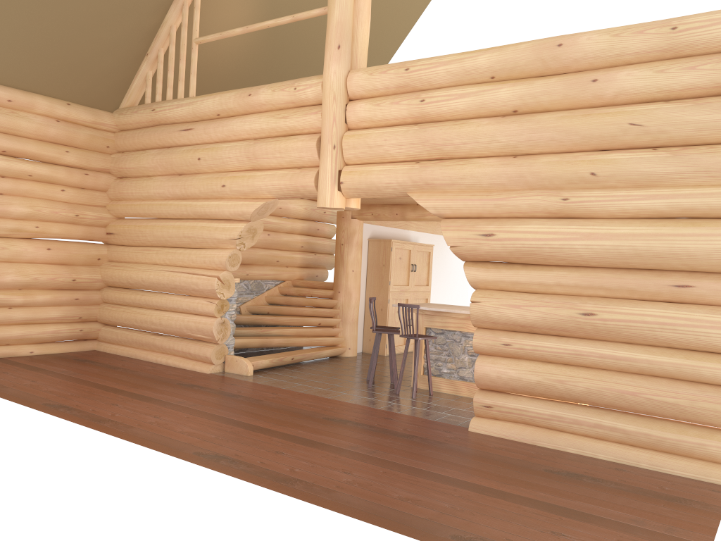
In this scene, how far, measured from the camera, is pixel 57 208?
1076cm

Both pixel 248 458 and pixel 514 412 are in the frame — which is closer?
pixel 248 458

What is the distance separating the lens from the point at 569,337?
22.2 ft

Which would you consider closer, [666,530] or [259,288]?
[666,530]

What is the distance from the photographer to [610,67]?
6.67m

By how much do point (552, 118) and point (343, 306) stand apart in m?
6.61

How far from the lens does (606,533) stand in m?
4.49

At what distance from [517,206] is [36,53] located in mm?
8018

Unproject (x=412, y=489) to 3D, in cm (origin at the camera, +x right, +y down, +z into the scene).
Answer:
(43, 181, 516)

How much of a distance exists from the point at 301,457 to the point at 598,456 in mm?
3023

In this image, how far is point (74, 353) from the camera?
1104cm

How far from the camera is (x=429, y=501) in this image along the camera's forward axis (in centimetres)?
493

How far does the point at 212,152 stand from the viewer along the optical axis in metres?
9.90

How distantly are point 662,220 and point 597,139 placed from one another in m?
1.07

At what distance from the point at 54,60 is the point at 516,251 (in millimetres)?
8161

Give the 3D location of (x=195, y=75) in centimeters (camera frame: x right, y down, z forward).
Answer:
(-280, -331, 1058)

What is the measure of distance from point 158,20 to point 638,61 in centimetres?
804

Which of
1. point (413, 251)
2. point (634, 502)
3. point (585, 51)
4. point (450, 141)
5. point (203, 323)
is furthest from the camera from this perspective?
point (413, 251)

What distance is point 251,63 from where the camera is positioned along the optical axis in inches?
503

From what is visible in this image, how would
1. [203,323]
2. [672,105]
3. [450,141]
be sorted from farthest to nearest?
[203,323] > [450,141] > [672,105]

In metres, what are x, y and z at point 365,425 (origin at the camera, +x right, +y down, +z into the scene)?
(0.06, 1.78, 7.18)

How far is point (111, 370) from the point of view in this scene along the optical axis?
378 inches

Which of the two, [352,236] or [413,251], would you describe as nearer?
[352,236]
